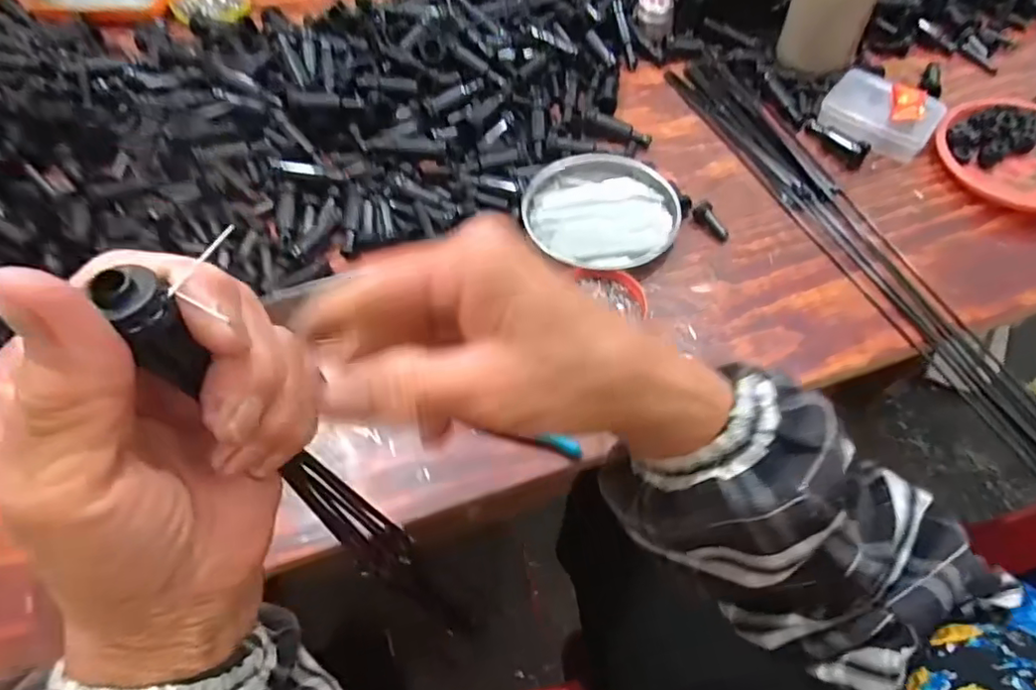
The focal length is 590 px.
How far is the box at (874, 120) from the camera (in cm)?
57.5
